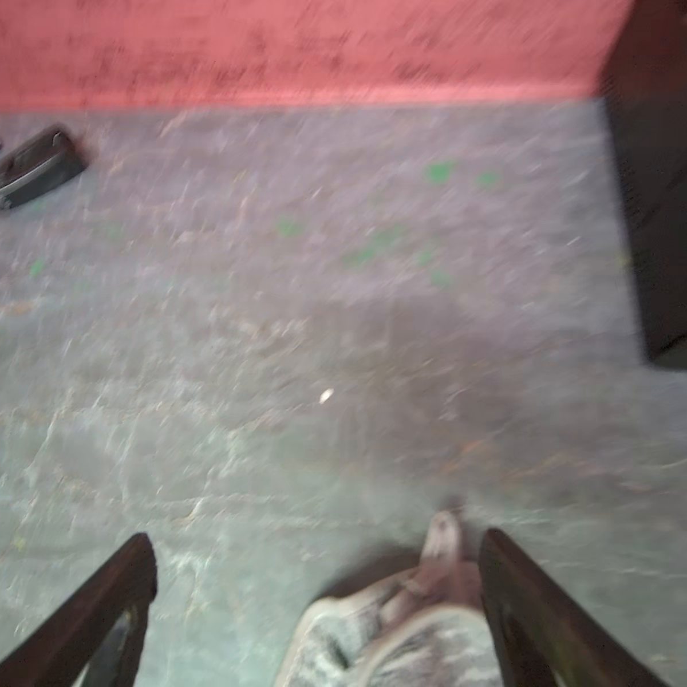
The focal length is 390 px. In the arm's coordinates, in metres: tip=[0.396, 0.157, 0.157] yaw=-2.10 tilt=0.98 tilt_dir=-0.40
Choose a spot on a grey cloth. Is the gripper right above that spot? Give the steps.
Grey cloth: pixel (396, 624)
Spot straight below the gripper: (366, 563)
Gap right in the image: about 0.015 m
Gap up in the image: about -0.024 m
Image right, in the arm's axes = (cos(yaw), sin(yaw)) = (cos(-2.10), sin(-2.10)) = (-0.505, -0.863)
Image up, in the arm's axes = (-sin(yaw), cos(yaw)) = (0.863, -0.505)
Move = gap right * image right + gap up * image up = 0.015 * (-0.505, -0.863) + (-0.024) * (0.863, -0.505) = (-0.028, -0.001) m
Target = tip + move = (0.396, 0.157) + (-0.028, -0.001) = (0.368, 0.156) m
Length of the move = sqrt((-0.028)^2 + (-0.001)^2) = 0.028 m
Lined up (within 0.02 m)? 0.028 >= 0.02, so no
